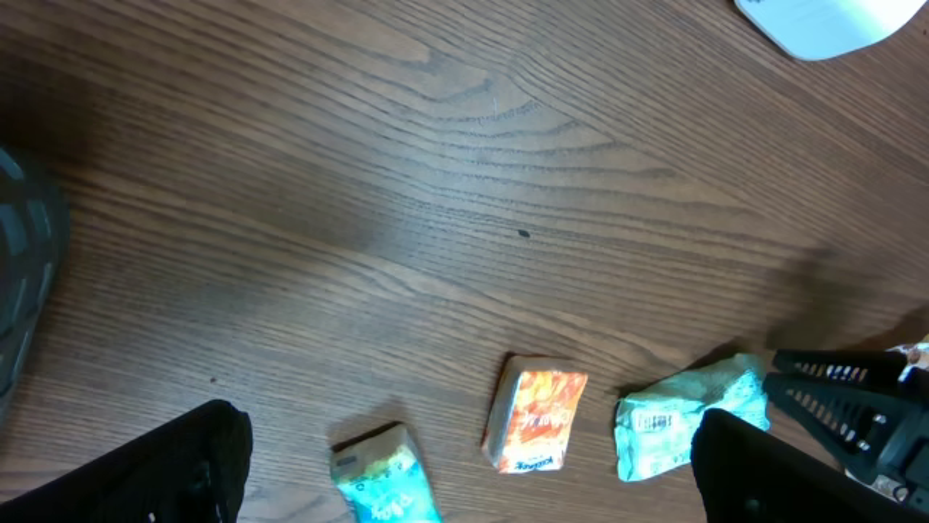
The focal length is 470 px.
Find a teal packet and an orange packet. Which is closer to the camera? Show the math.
Teal packet: at (659, 413), depth ~ 34.1 cm
Orange packet: at (540, 390), depth ~ 30.4 cm
Depths: 30.4 < 34.1
Closer: orange packet
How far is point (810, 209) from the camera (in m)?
0.368
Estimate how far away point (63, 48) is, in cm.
21.5
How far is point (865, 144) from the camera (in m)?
0.369
